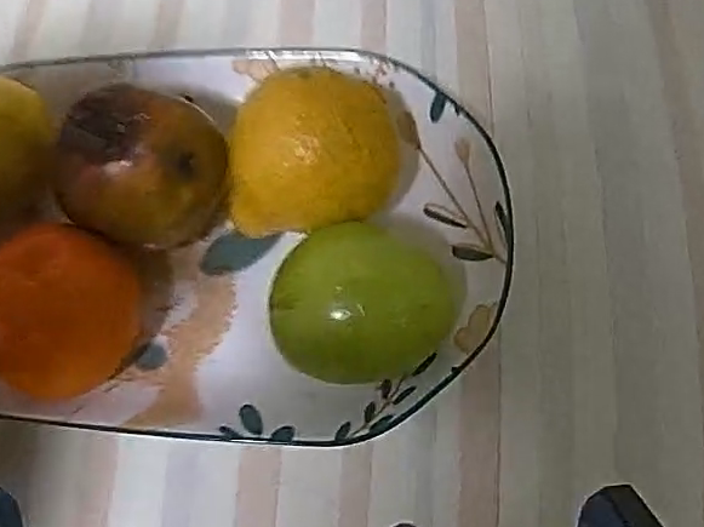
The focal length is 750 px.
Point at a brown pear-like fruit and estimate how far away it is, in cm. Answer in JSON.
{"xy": [136, 160], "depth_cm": 24.4}
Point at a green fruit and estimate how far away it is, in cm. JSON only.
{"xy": [359, 308], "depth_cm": 23.3}
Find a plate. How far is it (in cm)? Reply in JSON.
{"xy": [211, 373], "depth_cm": 27.7}
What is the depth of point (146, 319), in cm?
29.0
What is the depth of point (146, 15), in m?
0.350
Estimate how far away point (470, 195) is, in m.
0.276
